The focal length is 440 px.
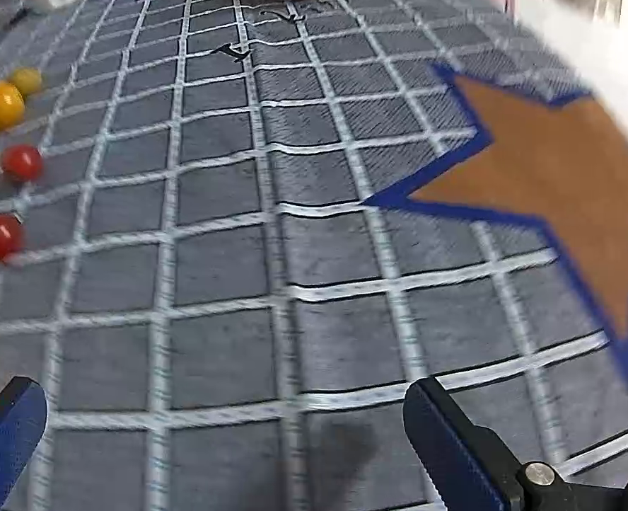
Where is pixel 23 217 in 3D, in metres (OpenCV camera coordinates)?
(-0.143, -0.019, 0.181)

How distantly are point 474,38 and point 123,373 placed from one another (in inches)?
11.24

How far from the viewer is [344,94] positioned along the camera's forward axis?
22.6 cm

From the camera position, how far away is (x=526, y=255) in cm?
16.0

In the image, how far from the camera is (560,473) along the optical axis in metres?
0.11

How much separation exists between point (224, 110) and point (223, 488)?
0.597 ft

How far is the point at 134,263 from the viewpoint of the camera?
163 millimetres

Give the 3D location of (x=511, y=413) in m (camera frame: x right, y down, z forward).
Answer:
(0.067, 0.050, 0.126)

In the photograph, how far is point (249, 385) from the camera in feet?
0.44

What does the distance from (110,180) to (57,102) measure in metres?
0.11

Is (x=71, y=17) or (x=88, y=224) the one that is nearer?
(x=88, y=224)

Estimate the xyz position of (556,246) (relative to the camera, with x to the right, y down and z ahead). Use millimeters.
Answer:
(102, -3, 161)

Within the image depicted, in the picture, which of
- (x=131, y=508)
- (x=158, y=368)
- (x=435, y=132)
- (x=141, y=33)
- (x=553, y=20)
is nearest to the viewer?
(x=131, y=508)

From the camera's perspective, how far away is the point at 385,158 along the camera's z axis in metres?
0.19

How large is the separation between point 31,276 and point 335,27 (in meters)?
0.25

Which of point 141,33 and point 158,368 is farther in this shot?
point 141,33

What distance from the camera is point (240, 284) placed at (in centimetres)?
15.6

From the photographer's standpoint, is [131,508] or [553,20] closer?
[131,508]

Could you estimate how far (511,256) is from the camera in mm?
160

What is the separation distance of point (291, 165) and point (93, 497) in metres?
0.15

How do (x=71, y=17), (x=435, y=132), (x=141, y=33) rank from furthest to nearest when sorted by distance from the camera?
(x=71, y=17) → (x=141, y=33) → (x=435, y=132)

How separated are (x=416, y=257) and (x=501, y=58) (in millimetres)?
171

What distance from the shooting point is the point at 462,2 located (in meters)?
0.29
